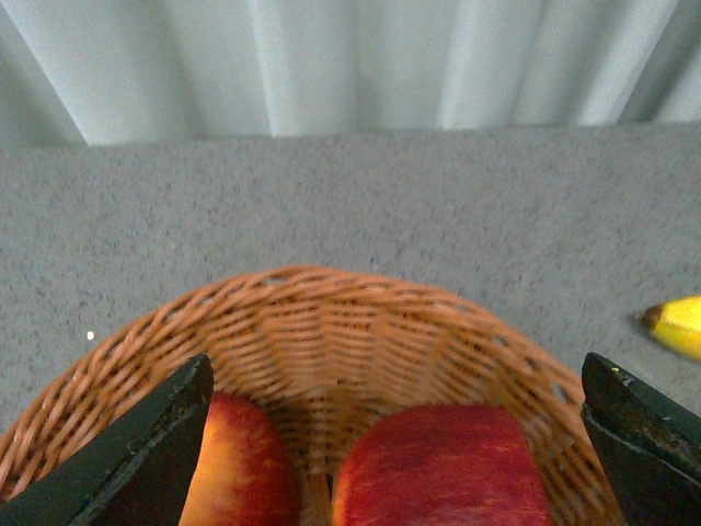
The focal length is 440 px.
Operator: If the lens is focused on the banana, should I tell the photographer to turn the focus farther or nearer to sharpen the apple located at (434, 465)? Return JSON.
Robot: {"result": "nearer"}
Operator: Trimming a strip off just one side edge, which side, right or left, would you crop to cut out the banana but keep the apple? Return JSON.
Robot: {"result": "right"}
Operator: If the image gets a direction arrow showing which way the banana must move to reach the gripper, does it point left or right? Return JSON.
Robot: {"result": "left"}
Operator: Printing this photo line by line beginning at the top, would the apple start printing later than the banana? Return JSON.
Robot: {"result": "yes"}
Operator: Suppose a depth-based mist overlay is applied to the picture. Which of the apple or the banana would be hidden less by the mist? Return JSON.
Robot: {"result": "the apple"}
